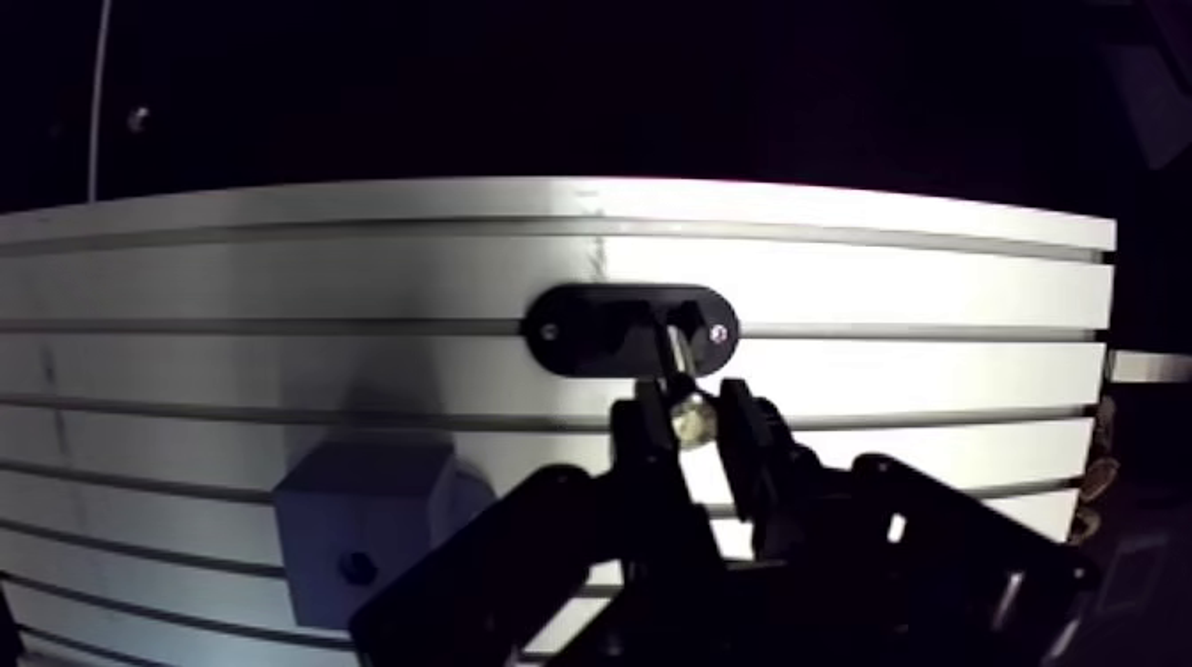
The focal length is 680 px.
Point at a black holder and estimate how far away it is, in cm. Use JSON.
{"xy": [596, 332], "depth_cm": 32.1}
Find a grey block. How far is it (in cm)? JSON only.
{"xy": [362, 508], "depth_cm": 28.0}
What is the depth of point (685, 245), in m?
0.327
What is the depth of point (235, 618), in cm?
37.2
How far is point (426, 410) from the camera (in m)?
0.344
